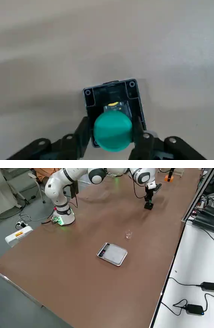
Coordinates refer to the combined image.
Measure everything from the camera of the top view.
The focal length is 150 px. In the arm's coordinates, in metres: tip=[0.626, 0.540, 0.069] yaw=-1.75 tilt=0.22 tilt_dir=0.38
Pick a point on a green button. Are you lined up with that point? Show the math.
Green button: pixel (112, 131)
Spot straight below the gripper: (112, 121)
Error right in the image ≈ 0.003 m
Error up in the image ≈ -0.006 m
Image right, in the arm's axes = (cos(yaw), sin(yaw)) = (cos(-1.75), sin(-1.75)) = (-0.178, -0.984)
Image up, in the arm's axes = (-sin(yaw), cos(yaw)) = (0.984, -0.178)
Move = error right × image right + error up × image up = 0.003 × (-0.178, -0.984) + (-0.006) × (0.984, -0.178) = (-0.006, -0.002) m
New position = tip + move = (0.626, 0.540) + (-0.006, -0.002) = (0.620, 0.538) m
Distance to move = √((-0.006)² + (-0.002)²) = 0.006 m
Lined up (within 0.02 m)? 0.006 < 0.02, so yes
